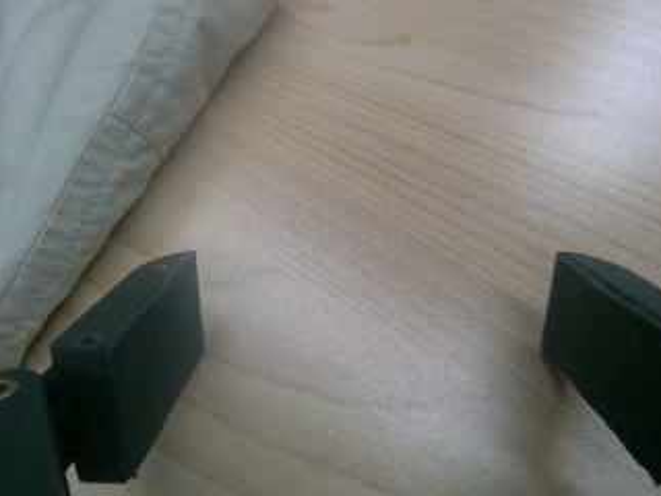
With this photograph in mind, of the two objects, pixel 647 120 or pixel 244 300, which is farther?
pixel 647 120

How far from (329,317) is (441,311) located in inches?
1.04

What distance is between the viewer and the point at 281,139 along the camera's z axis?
5.21 inches

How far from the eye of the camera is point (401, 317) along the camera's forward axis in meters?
0.105

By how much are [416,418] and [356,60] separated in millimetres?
113

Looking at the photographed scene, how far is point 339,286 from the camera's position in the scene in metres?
0.109

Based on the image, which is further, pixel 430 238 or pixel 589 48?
pixel 589 48

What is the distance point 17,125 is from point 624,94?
170 mm

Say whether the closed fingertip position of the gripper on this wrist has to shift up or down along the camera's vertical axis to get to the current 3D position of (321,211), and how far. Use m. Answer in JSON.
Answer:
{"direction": "up", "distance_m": 0.018}

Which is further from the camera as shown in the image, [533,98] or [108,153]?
[533,98]

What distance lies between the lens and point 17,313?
8.9 cm

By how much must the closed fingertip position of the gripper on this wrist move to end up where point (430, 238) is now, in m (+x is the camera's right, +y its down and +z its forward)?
(0.016, -0.011, 0.003)

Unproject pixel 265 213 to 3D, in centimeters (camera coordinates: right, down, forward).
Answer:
(-1.7, -0.9, 12.0)

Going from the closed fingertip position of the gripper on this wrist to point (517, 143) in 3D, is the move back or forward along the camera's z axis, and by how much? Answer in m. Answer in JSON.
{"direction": "forward", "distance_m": 0.019}

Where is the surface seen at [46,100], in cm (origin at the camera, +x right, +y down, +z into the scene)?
(-6.4, -3.3, 10.1)

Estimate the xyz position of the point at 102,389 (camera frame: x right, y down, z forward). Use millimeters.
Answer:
(-31, 19, 61)

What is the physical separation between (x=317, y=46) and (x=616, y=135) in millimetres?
99

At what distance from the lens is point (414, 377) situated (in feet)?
0.322

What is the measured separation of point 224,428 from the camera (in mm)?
93

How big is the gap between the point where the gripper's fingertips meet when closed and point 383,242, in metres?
0.011

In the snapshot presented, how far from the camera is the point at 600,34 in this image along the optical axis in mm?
156

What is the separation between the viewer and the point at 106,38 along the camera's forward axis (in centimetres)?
10.7

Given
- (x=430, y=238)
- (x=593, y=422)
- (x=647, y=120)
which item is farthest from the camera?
(x=647, y=120)

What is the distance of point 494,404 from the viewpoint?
0.312 ft

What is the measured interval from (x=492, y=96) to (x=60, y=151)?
0.397 ft

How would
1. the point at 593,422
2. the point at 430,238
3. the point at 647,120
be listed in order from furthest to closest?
1. the point at 647,120
2. the point at 430,238
3. the point at 593,422
